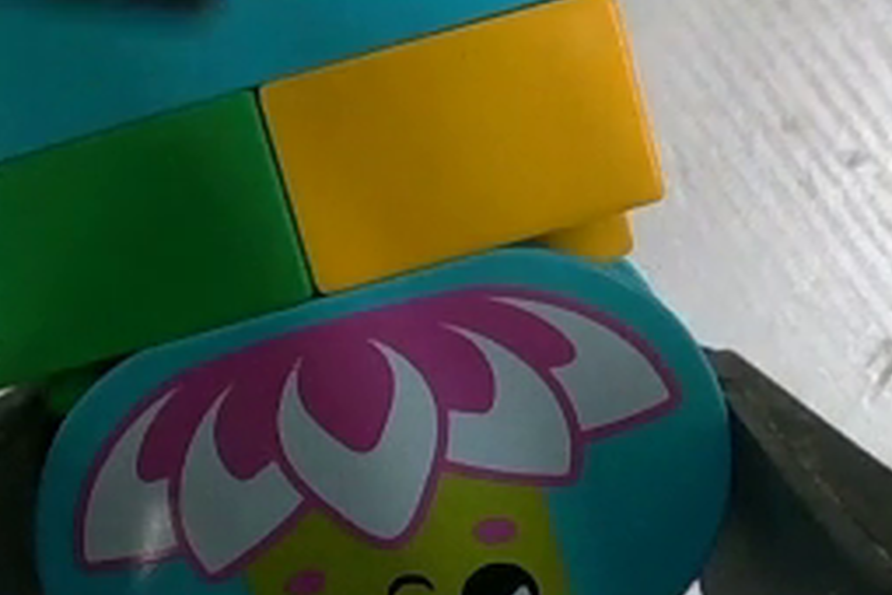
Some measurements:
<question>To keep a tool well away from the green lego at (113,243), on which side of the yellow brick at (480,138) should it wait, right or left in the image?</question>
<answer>right</answer>
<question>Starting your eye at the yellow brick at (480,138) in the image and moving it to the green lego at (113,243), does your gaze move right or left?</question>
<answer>left</answer>
